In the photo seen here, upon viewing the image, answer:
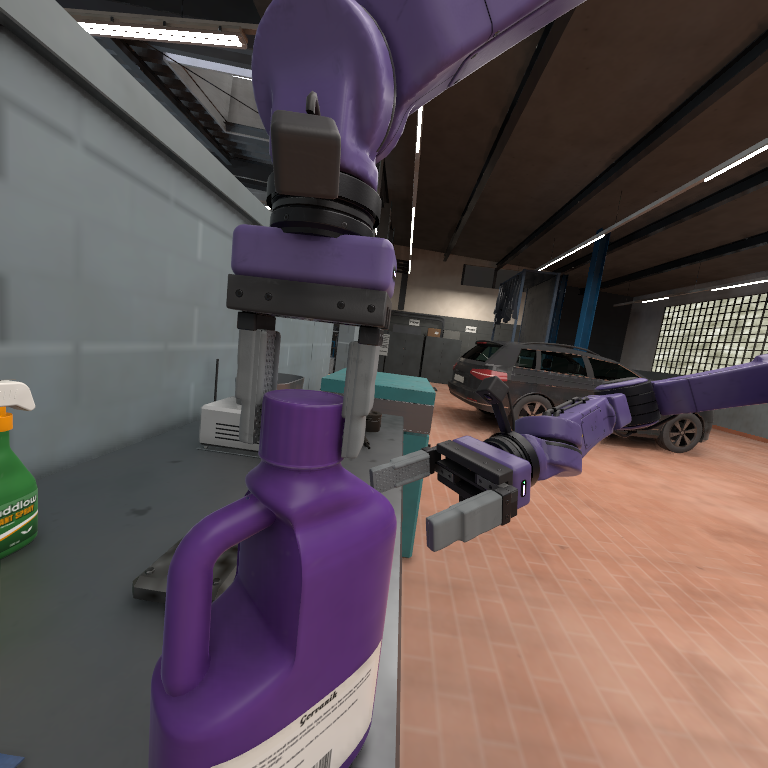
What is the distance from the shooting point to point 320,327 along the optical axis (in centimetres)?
256.7

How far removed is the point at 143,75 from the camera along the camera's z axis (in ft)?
16.485

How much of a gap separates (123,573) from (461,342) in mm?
11414

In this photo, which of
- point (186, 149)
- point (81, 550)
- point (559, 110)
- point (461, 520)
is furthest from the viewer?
point (559, 110)

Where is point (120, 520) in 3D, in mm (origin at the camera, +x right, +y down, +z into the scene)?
(-416, 215, 532)

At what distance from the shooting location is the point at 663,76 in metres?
3.601

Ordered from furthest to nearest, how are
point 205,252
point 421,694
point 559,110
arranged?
point 559,110
point 421,694
point 205,252

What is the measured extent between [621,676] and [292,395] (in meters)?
1.916

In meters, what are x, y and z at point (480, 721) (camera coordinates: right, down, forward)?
(0.322, 1.126, 1.124)

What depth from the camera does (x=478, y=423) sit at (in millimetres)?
5848

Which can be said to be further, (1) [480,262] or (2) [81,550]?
(1) [480,262]

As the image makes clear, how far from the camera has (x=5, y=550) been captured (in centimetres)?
42.4

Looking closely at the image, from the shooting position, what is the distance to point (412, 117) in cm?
498.3

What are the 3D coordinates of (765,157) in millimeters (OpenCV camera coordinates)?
(5079, -3015, 4488)

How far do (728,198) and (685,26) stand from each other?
10.493 ft

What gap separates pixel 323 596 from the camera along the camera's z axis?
206 millimetres

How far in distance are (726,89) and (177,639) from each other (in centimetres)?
558.6

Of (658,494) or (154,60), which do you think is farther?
(154,60)

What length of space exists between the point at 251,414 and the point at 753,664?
8.101 feet

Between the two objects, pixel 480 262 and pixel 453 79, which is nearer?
pixel 453 79

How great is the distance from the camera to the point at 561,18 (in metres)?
2.932

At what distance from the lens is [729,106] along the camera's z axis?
3.817 m

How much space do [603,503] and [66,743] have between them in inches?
144.98
